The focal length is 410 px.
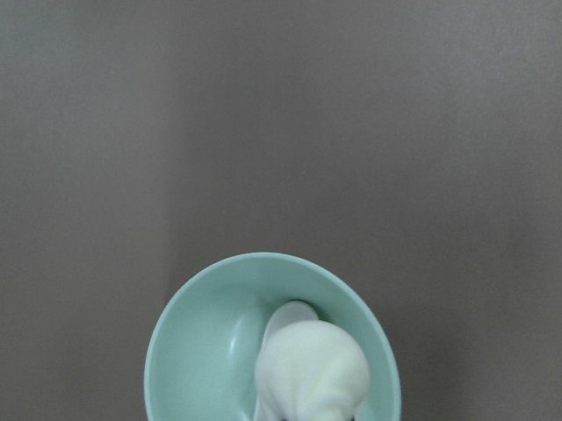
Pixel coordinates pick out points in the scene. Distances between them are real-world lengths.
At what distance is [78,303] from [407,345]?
0.783ft

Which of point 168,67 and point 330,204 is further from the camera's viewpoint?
point 168,67

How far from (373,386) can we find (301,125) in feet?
0.560

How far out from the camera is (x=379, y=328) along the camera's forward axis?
19.9cm

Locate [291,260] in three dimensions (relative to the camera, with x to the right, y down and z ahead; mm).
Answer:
(5, 27, 211)

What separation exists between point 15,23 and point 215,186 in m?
0.264

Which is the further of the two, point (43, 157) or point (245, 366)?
point (43, 157)

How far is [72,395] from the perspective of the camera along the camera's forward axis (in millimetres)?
297

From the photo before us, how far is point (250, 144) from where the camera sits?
29.2 cm

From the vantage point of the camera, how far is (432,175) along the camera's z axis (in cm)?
25.7

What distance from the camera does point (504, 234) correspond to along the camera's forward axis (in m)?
0.241

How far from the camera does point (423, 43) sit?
0.271 meters

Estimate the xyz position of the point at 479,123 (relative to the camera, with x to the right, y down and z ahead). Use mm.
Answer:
(124, -54, 254)

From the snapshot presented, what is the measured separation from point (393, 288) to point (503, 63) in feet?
0.520

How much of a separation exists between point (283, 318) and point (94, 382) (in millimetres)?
153

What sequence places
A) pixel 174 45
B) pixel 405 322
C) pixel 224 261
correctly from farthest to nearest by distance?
1. pixel 174 45
2. pixel 405 322
3. pixel 224 261

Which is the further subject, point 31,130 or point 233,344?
point 31,130

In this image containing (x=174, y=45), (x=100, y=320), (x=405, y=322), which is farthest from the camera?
(x=174, y=45)

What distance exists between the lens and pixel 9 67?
1.198 feet

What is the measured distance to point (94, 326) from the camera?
0.301 m

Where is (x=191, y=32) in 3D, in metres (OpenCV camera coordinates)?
(-0.071, -0.139, 0.320)

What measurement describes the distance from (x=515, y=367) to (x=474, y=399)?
0.096 feet

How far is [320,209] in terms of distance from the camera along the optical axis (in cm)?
27.1
